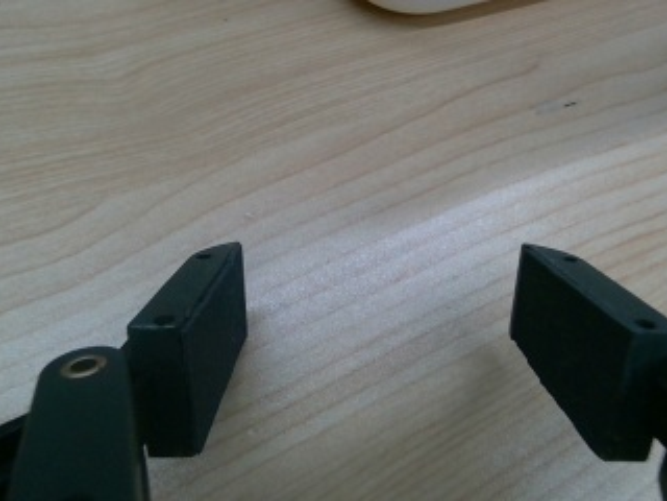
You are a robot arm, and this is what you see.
What margin of depth does pixel column 620, row 46 have over pixel column 436, row 368? [cm]
Answer: Pixel column 620, row 46 is 6.9 cm farther back.
Pixel column 403, row 335 is how far from the camera? [cm]
Answer: Depth: 11.0 cm.
Seen from the camera, which is farther off, pixel column 526, row 195 or pixel column 632, row 28?
Answer: pixel column 632, row 28
